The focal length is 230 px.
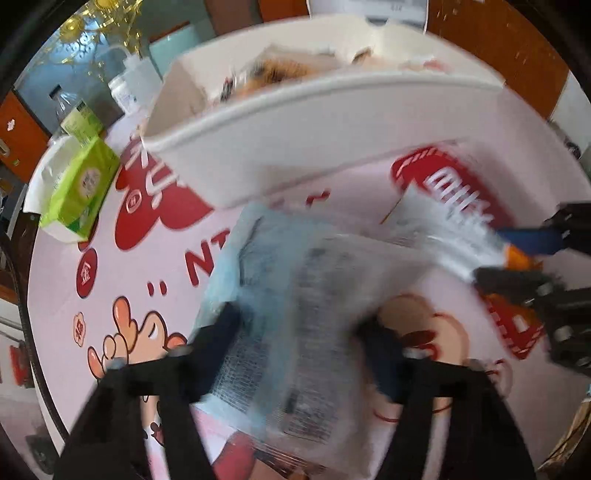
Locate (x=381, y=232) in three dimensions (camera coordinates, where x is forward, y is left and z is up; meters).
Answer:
(0.153, -0.062, 0.013)

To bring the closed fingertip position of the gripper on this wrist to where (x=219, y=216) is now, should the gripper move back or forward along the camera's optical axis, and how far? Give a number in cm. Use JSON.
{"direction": "forward", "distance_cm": 4.8}

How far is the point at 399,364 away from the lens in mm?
67

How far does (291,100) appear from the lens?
0.337 ft

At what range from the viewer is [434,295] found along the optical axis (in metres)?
0.130

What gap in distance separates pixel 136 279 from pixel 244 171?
0.450 ft

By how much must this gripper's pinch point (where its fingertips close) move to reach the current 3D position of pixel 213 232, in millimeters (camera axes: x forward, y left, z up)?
(43, 64, 49)

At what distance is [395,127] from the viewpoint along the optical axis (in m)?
0.144

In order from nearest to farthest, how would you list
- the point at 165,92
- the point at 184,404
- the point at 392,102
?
the point at 184,404 → the point at 392,102 → the point at 165,92

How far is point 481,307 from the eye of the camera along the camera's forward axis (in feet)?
0.393

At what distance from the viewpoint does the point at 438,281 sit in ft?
0.438

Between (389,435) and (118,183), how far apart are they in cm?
39.2

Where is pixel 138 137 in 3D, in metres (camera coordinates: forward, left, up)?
(0.273, 0.253, 0.184)

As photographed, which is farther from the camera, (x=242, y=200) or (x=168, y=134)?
(x=242, y=200)

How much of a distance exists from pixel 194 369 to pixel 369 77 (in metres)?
0.165

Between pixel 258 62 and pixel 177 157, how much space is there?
128 mm

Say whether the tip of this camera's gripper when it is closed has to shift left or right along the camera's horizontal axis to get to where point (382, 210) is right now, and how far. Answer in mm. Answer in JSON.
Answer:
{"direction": "right", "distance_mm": 67}

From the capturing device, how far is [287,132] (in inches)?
4.88

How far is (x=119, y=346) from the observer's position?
14.6cm

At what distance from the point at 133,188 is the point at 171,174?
0.204 ft

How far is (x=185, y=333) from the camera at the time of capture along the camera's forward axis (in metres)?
0.145

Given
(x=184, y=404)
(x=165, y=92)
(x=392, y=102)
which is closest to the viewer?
(x=184, y=404)

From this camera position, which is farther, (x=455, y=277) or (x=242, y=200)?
(x=242, y=200)

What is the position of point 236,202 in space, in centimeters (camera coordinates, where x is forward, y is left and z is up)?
(17.5, 4.6, 3.8)

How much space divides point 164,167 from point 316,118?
0.191 meters

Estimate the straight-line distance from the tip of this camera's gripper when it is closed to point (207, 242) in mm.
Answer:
89
